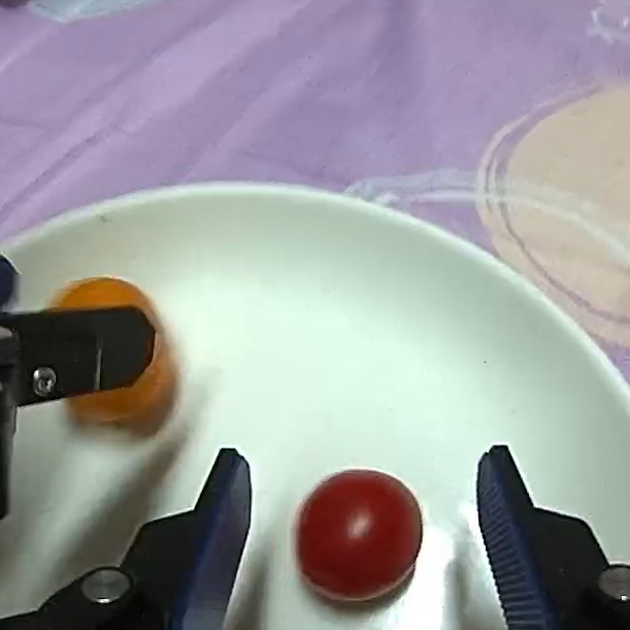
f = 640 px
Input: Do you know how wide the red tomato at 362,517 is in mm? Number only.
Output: 28
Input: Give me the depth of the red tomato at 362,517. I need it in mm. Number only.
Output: 135
